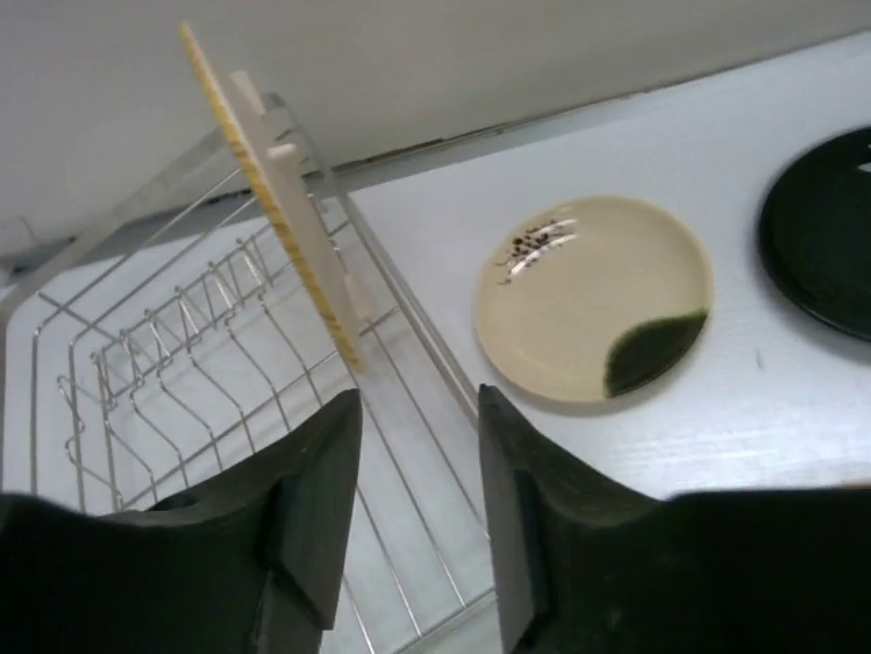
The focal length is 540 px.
Of the dark blotch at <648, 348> and the beige speckled plate at <596, 292>, the smaller one in real life is the dark blotch.
Considering only the image's vertical axis, the way the dark blotch lies from the small black plate at <814, 221> is down.
For the small black plate at <814, 221> to get to the beige speckled plate at <596, 292>, it must be dragged across the image to the left.
Carrying the small black plate at <814, 221> to the dark blotch means a horizontal move to the left in the frame.
